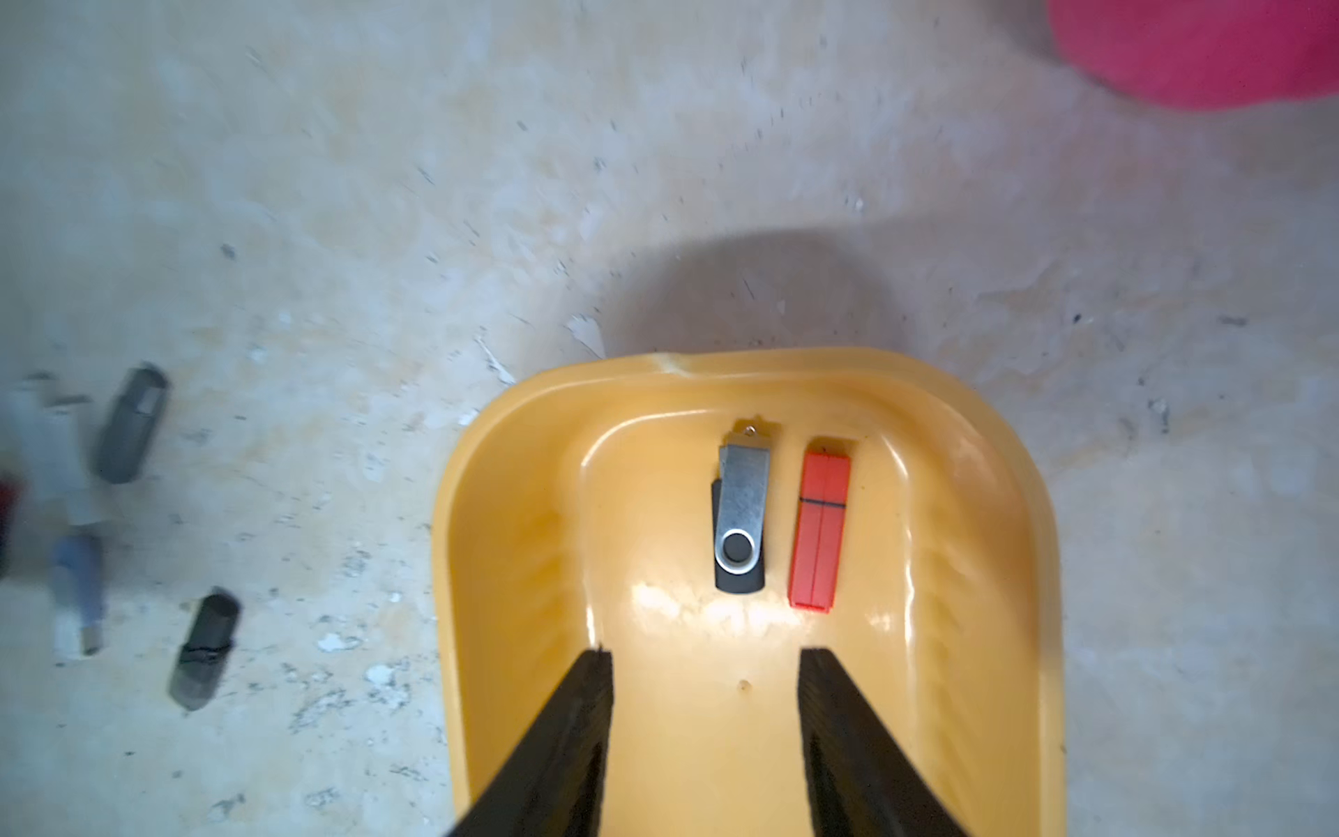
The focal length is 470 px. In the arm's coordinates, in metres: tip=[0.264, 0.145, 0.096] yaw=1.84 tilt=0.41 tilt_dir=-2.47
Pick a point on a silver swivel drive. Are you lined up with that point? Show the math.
Silver swivel drive: pixel (740, 514)
Spot straight below the gripper: (723, 539)
Error right in the image ≈ 0.007 m
Error up in the image ≈ 0.009 m
Image right, in the arm's axes = (cos(yaw), sin(yaw)) = (cos(1.84), sin(1.84)) = (-0.266, 0.964)
Image up, in the arm's axes = (-sin(yaw), cos(yaw)) = (-0.964, -0.266)
Move = error right * image right + error up * image up = 0.007 * (-0.266, 0.964) + 0.009 * (-0.964, -0.266) = (-0.011, 0.004) m
New position = tip + move = (0.264, 0.145) + (-0.011, 0.004) = (0.253, 0.149) m
Distance to move = sqrt((-0.011)^2 + 0.004^2) = 0.012 m
Lined up (within 0.02 m)? 0.012 < 0.02, so yes
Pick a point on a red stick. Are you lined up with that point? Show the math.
Red stick: pixel (821, 531)
Spot straight below the gripper: (723, 539)
Error right in the image ≈ 0.035 m
Error up in the image ≈ 0.004 m
Image right, in the arm's axes = (cos(yaw), sin(yaw)) = (cos(1.84), sin(1.84)) = (-0.266, 0.964)
Image up, in the arm's axes = (-sin(yaw), cos(yaw)) = (-0.964, -0.266)
Move = error right * image right + error up * image up = 0.035 * (-0.266, 0.964) + 0.004 * (-0.964, -0.266) = (-0.013, 0.033) m
New position = tip + move = (0.264, 0.145) + (-0.013, 0.033) = (0.251, 0.178) m
Distance to move = sqrt((-0.013)^2 + 0.033^2) = 0.035 m
Lined up (within 0.02 m)? 0.035 >= 0.02, so no
